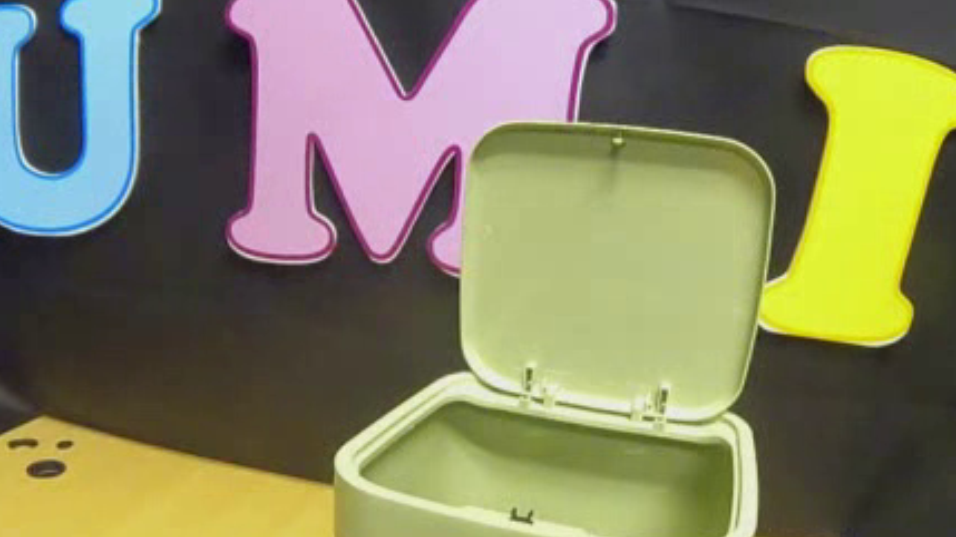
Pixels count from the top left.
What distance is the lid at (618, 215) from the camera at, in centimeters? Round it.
43cm
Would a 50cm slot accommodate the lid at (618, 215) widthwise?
yes
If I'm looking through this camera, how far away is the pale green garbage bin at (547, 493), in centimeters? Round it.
51cm
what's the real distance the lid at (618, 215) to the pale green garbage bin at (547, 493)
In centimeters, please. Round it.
23cm
